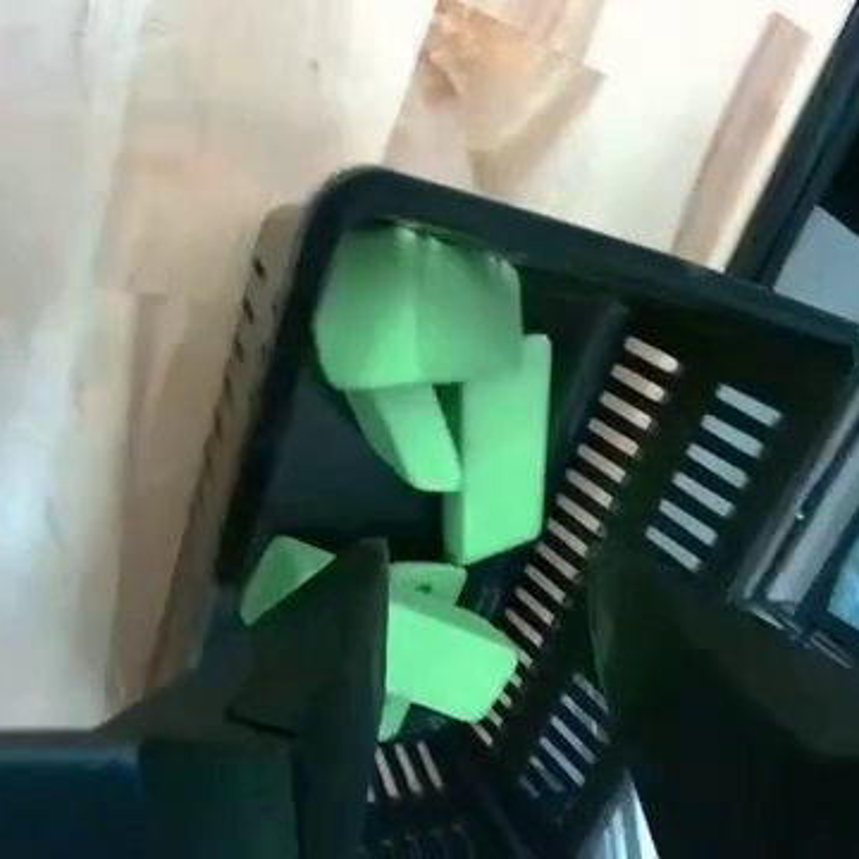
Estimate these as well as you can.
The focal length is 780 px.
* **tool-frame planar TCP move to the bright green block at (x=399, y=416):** Left: 14 mm and up: 10 mm
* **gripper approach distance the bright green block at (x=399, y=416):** 39 mm
